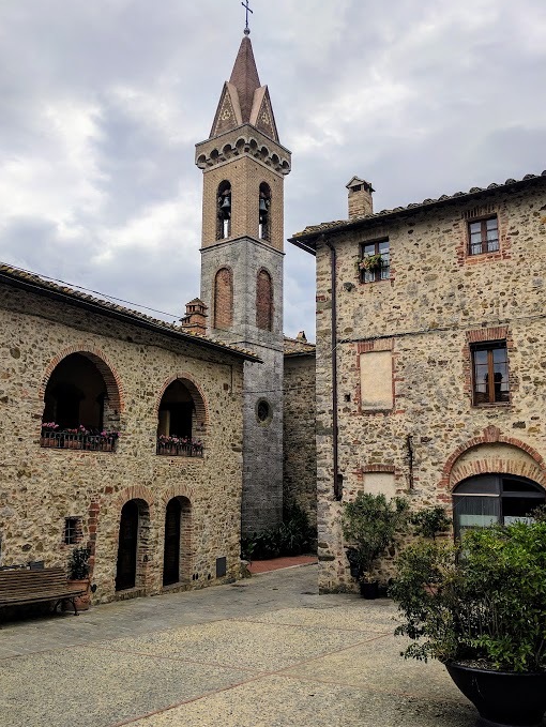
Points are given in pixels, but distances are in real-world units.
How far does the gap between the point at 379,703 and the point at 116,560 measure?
8.37 m

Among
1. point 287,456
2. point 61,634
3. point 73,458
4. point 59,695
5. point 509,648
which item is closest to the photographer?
point 509,648

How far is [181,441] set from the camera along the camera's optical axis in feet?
50.2

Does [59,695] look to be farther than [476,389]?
No

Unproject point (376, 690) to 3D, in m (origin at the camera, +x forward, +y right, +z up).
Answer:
(6.55, 1.05, -3.33)

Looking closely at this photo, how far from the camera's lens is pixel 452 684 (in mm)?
6708

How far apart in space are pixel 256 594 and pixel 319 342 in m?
5.96

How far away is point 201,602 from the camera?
44.3 ft

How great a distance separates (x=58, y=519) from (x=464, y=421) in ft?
26.6

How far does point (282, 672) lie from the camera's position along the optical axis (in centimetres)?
732

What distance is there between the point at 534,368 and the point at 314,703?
8.40 m

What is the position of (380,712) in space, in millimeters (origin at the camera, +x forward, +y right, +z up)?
(5830, 976, -3165)

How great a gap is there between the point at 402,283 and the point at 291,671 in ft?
29.7

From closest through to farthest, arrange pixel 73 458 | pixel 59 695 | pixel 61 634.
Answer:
pixel 59 695
pixel 61 634
pixel 73 458

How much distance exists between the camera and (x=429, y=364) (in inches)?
534

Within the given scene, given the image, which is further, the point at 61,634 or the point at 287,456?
the point at 287,456

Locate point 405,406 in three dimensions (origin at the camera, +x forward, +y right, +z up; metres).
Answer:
(13.76, 2.82, -0.91)

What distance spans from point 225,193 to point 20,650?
68.8ft

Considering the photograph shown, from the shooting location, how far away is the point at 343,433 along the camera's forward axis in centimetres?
1443

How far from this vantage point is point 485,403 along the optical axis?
12.9 m

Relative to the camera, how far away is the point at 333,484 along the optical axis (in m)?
14.3

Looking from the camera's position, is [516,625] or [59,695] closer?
[516,625]

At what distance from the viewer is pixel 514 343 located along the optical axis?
12.7 meters
